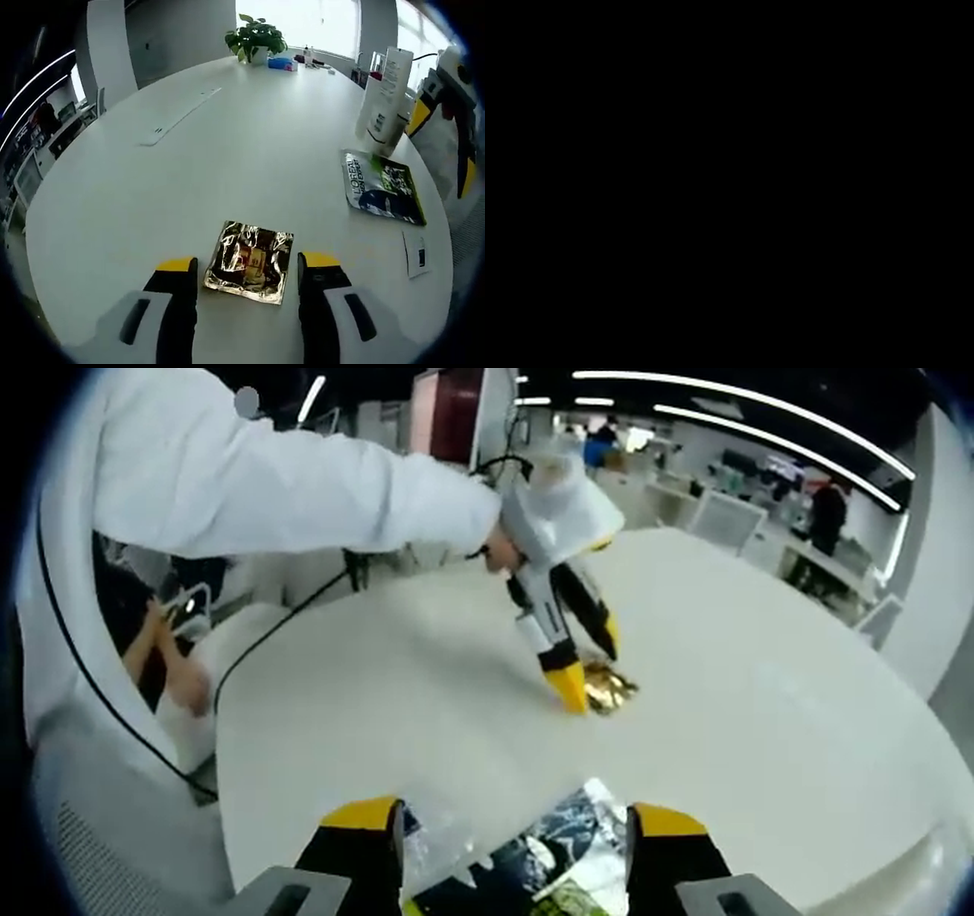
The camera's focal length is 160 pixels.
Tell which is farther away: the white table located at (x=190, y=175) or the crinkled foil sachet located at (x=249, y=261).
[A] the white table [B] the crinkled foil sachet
[A]
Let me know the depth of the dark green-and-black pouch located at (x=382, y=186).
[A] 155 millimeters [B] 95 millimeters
[A]
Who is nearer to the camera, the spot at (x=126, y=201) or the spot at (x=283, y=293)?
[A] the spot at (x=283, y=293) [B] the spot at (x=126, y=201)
[A]
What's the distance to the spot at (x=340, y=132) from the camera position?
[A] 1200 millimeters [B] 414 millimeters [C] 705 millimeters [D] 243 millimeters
[D]
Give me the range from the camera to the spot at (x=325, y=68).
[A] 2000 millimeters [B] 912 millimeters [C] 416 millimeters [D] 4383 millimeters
[B]
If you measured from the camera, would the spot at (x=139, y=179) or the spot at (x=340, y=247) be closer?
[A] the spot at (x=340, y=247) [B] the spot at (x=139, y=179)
[A]
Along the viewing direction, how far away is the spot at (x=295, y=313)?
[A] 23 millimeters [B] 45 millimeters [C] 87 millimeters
[C]
